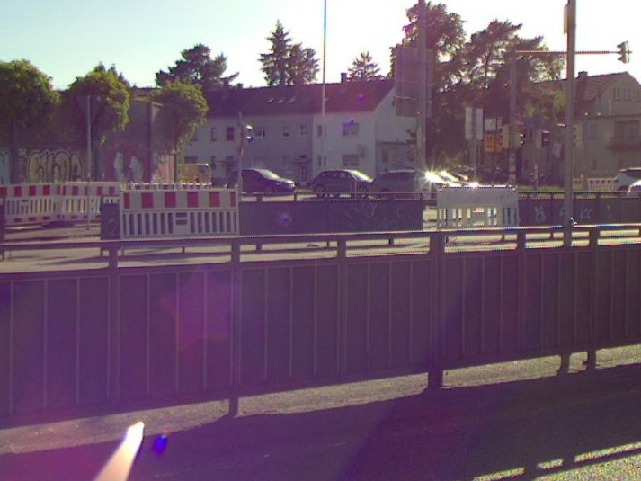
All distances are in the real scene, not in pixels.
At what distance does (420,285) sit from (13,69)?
64.5 feet

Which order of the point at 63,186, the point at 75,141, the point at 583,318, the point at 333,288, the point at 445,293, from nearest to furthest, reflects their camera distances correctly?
the point at 333,288
the point at 445,293
the point at 583,318
the point at 63,186
the point at 75,141

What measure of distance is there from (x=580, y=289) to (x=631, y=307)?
0.58m

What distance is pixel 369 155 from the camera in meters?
78.9

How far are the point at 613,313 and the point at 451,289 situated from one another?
1.45 meters

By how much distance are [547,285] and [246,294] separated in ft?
7.61

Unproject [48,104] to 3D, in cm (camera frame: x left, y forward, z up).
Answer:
(740, 2372, 355)

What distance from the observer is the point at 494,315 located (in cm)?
607

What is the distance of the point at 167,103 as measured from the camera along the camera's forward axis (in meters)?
30.5

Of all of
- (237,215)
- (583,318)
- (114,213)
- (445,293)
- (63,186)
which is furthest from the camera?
(63,186)

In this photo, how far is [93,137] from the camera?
25717 millimetres

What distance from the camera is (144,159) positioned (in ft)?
93.7

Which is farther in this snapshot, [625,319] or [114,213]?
[114,213]

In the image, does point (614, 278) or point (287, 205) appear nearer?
point (614, 278)

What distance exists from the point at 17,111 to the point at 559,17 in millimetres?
19431

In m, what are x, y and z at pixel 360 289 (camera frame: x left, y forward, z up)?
(-0.24, 5.44, -0.28)

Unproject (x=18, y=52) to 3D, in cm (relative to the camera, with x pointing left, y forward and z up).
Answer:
(821, 2365, 491)

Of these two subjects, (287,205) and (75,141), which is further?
(75,141)

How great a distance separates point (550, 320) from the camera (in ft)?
20.5

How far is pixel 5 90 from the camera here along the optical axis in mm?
22521

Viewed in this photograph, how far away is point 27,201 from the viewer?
23.8 metres

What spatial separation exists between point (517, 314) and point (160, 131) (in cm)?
2559

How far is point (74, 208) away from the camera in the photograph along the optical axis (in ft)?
75.5
